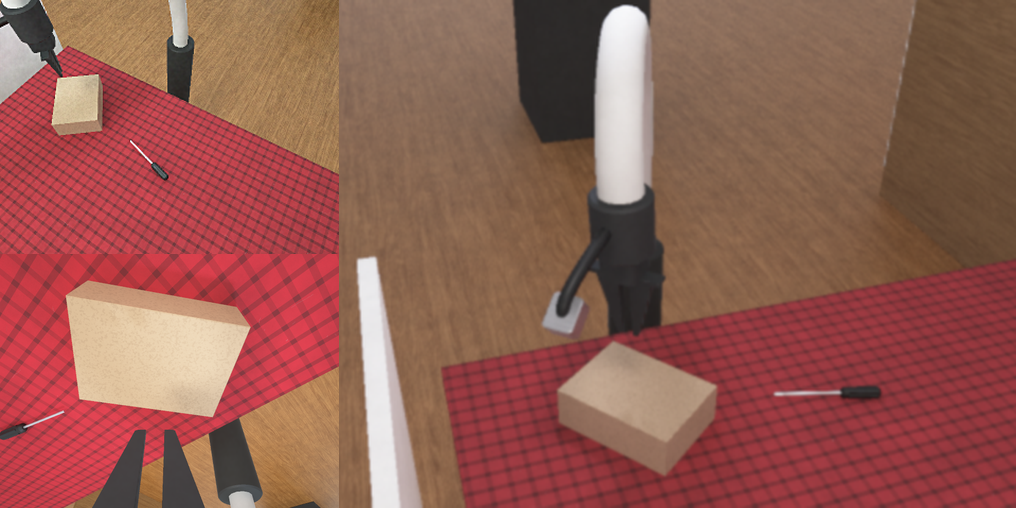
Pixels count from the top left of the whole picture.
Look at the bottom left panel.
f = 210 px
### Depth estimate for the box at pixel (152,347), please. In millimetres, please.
190 mm

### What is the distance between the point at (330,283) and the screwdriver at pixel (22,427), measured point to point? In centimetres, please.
44.0 cm

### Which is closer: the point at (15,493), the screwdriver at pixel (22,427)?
The screwdriver at pixel (22,427)

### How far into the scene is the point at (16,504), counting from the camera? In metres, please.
0.531 m

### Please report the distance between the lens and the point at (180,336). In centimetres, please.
18.2 cm

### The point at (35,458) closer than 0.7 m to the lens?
Yes

